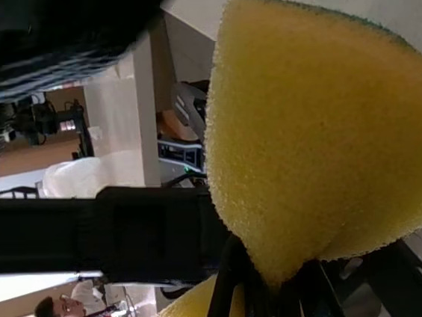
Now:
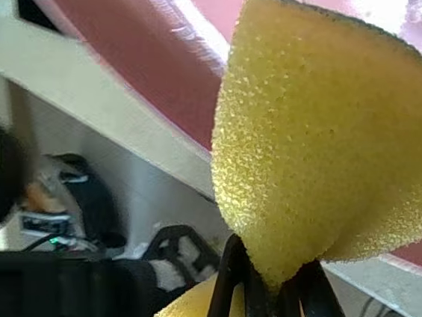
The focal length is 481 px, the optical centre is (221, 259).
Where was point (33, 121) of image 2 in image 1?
[171, 45]
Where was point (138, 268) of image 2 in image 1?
hidden
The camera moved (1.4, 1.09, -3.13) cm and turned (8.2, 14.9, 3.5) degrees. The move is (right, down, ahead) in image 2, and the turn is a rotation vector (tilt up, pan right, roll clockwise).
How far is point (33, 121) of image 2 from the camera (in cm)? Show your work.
Same point in image 1: (171, 45)
Lens distortion: small
Without the rotation = (171, 45) rotated by (-8.2, -14.9, -3.5) degrees = (33, 120)
Parallax in y = 120 - 121 = -1 px, too small to triangulate
Depth by eye ~ 299.4 cm
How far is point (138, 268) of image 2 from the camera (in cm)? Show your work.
Same point in image 1: hidden, so can't triangulate
Depth by eye ~ 48.3 cm
